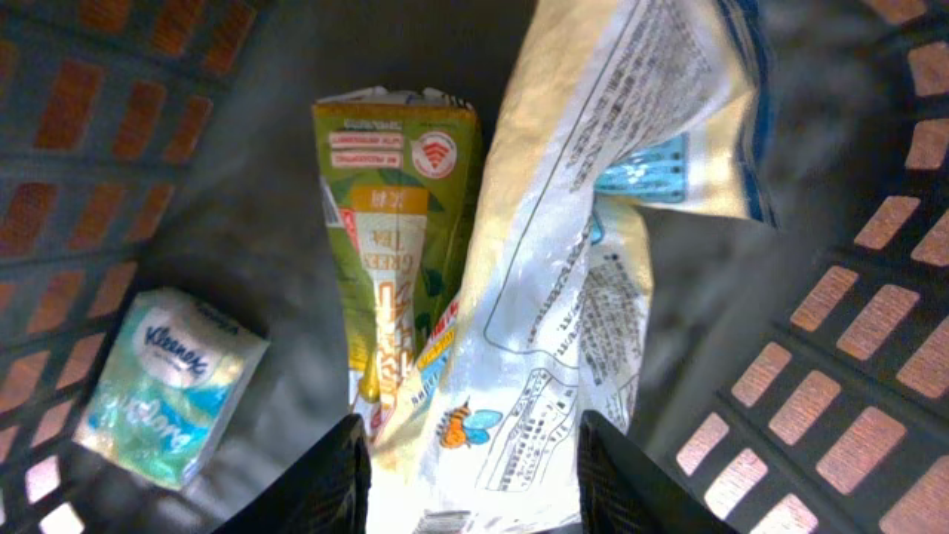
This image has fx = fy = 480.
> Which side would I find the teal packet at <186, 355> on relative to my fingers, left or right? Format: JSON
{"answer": "left"}
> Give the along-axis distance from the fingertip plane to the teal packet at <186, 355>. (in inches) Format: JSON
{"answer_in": 3.3}
